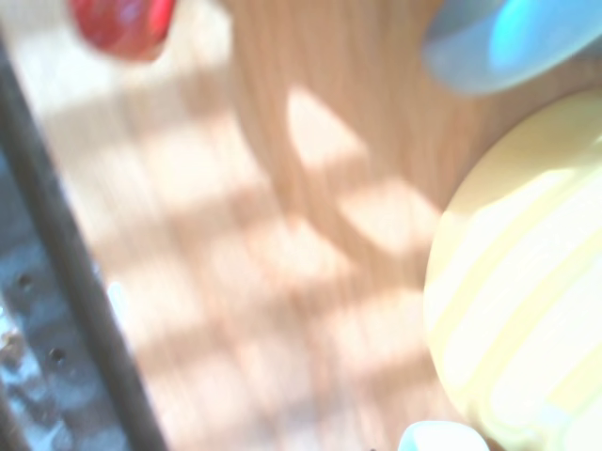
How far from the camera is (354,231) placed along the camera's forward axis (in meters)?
0.147

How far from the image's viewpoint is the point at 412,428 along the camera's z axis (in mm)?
162

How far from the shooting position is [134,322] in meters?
0.143

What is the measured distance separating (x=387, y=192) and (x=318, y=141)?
0.023 meters

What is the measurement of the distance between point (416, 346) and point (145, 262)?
76 mm

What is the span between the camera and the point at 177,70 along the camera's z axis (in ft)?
0.432

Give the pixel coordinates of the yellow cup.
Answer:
(516, 282)

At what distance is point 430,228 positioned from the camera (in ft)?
0.494

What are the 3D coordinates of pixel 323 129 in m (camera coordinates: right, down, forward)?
(0.004, -0.025, 0.140)

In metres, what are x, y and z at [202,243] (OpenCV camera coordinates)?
(-0.027, 0.004, 0.141)

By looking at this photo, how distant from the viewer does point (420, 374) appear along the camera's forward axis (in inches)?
6.28

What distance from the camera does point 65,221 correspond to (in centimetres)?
13.7

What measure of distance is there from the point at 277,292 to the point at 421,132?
5.6 cm

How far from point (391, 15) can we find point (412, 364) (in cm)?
9.3

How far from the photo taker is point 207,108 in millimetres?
134
